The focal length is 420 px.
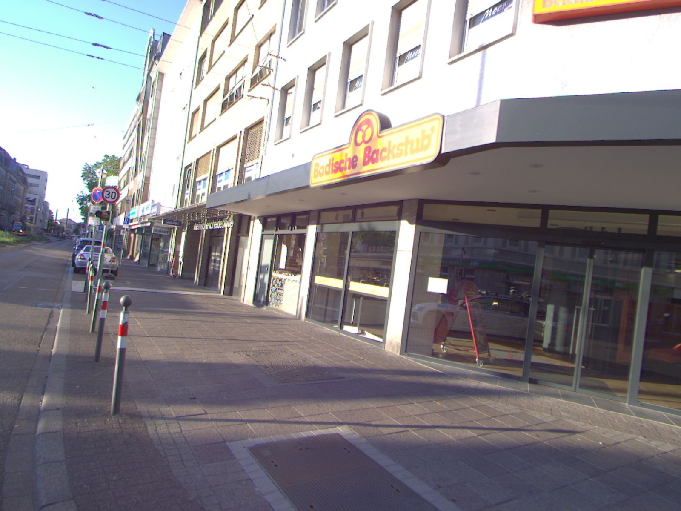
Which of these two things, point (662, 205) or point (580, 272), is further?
point (580, 272)

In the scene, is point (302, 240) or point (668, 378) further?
point (302, 240)

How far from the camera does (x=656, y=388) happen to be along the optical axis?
7.78m

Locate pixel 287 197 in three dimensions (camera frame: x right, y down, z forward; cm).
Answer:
(-120, -126, 942)

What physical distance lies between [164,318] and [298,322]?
288cm

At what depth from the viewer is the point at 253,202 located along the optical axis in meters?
10.9

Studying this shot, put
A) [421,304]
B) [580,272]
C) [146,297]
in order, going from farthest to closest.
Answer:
1. [146,297]
2. [580,272]
3. [421,304]

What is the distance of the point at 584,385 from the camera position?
22.0 feet

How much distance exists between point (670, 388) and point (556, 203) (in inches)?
171

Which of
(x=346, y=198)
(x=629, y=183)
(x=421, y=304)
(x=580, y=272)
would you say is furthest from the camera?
(x=580, y=272)

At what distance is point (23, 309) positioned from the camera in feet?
25.4

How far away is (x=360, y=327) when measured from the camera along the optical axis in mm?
9223

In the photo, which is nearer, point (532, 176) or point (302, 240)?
point (532, 176)

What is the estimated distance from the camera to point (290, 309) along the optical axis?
11210mm

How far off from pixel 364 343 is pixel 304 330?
1.43m

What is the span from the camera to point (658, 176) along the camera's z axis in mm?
4788

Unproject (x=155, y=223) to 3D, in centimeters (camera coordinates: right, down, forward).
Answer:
(-1033, -174, 2299)

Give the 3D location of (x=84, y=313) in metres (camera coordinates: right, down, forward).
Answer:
(-5.12, 1.12, 8.11)

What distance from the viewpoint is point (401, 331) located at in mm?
7366

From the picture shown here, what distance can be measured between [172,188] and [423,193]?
79.7 feet

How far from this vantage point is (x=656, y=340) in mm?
10674

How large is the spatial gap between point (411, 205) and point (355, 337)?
2.67 metres

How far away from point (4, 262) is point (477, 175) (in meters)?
20.6
